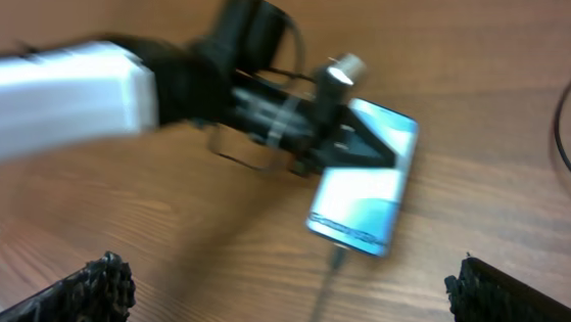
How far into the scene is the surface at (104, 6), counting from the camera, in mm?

867 mm

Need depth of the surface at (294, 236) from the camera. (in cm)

45.5 cm

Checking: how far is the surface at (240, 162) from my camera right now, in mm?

538 mm

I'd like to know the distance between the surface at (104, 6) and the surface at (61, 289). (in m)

0.997 m

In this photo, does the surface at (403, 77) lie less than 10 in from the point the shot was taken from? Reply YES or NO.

NO

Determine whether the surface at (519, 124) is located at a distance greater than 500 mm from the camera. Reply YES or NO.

NO

